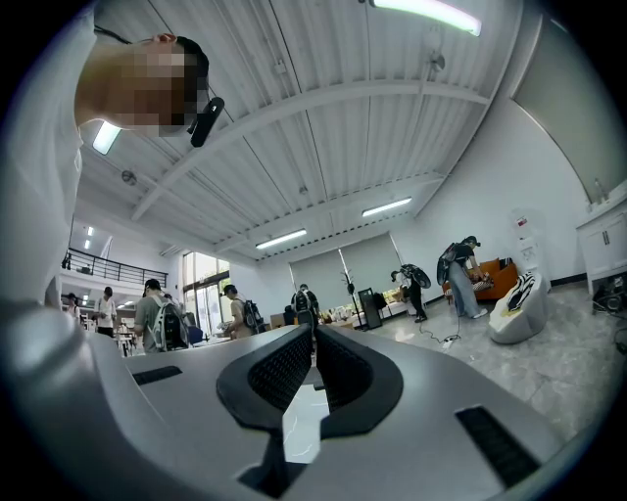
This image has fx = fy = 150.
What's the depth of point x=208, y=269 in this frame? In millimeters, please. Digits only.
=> 5336
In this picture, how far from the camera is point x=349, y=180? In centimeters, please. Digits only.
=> 241.5
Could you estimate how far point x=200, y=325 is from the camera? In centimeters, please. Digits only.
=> 492.5
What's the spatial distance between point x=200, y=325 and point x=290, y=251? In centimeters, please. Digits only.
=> 509.9
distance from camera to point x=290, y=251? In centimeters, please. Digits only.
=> 476.5
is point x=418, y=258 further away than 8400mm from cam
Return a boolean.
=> false
